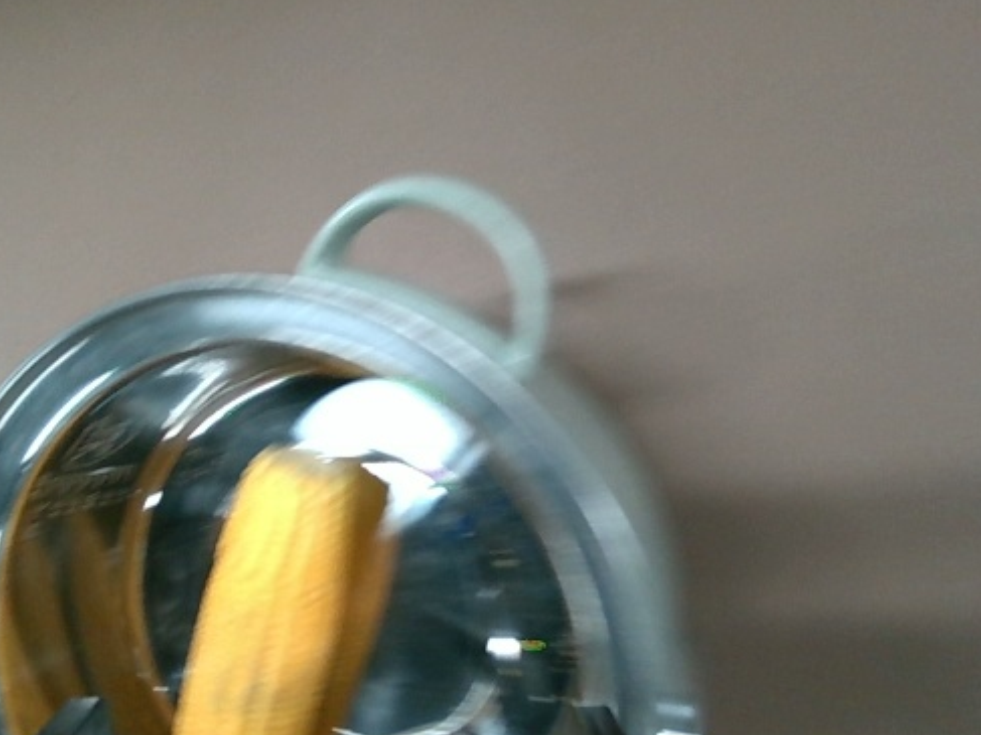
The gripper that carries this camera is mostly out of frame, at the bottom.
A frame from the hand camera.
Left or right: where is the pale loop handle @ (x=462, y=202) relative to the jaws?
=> right
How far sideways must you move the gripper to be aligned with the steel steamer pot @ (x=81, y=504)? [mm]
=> 99 left
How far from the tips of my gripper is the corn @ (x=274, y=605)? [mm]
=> 66
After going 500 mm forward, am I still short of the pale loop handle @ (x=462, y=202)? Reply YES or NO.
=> NO.
